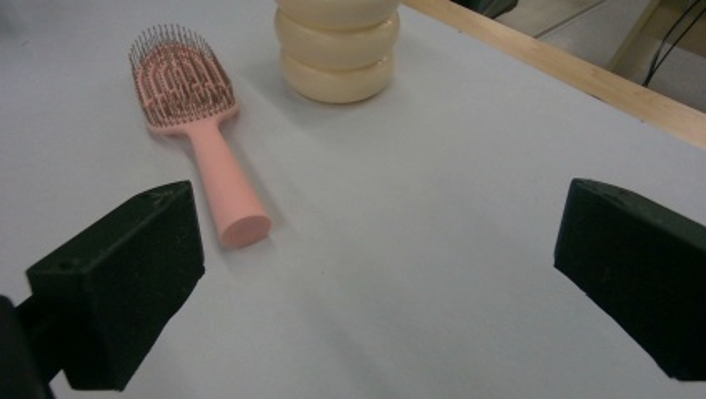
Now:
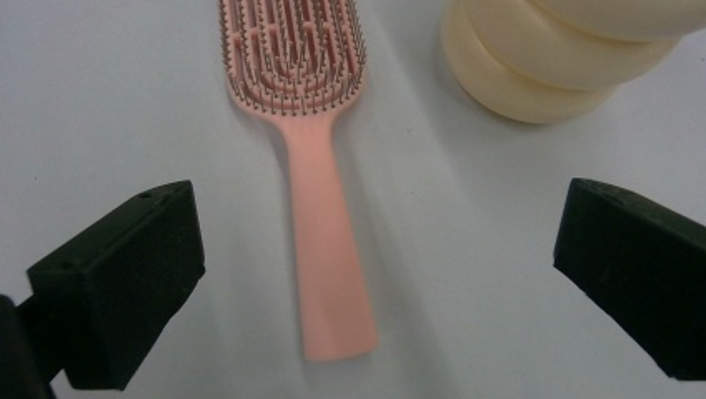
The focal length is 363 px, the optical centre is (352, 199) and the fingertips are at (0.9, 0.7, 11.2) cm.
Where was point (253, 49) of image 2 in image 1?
[162, 103]
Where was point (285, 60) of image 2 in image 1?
[183, 102]
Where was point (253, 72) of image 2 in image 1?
[163, 112]
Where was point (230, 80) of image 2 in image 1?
[149, 122]
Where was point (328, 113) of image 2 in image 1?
[214, 116]
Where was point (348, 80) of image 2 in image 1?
[226, 102]
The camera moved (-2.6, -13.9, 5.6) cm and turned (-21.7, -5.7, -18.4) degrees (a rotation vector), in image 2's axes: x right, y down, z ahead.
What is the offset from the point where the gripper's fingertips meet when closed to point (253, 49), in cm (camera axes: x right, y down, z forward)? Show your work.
Same point in image 1: (162, 103)
Lens distortion: small
With the camera's turn undone = (162, 103) rotated by (21.7, 5.7, 18.4) degrees = (239, -124)
Disparity in y = -124 - 49 = -173 px
Pixels from centre = -124 - 199 = -323 px
Depth = (focal length · move down - pixels from centre · move ahead) / disparity = (363 · (-13.9) - (-323) · 5.6) / (-173) = (-5045.7 - (-1808.8)) / (-173) = -3236.9 / (-173) = 18.7 cm
Right of the camera = (x - centre x) · depth / focal length = (253 - 352) · 18.7 / 363 = -5.1 cm
Down from the camera = (y - centre y) · depth / focal length = (49 - 199) · 18.7 / 363 = -7.7 cm
Offset = (right, down, depth) - fingertips = (-5.1, -7.7, 18.7) - (0.9, 0.7, 11.2) = (-6.0, -8.4, 7.5) cm
Between the fingers? no
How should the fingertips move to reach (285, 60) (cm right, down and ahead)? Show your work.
Same point in image 1: (183, 102)
Lens distortion: small
With the camera's turn undone = (183, 102) rotated by (21.7, 5.7, 18.4) degrees = (262, -118)
Disparity in y = -118 - 60 = -178 px
Pixels from centre = -118 - 199 = -317 px
Depth = (focal length · move down - pixels from centre · move ahead) / disparity = (363 · (-13.9) - (-317) · 5.6) / (-178) = (-5045.7 - (-1775.2)) / (-178) = -3270.5 / (-178) = 18.4 cm
Right of the camera = (x - centre x) · depth / focal length = (285 - 352) · 18.4 / 363 = -3.4 cm
Down from the camera = (y - centre y) · depth / focal length = (60 - 199) · 18.4 / 363 = -7.0 cm
Offset = (right, down, depth) - fingertips = (-3.4, -7.0, 18.4) - (0.9, 0.7, 11.2) = (-4.3, -7.7, 7.2) cm
Between the fingers? no
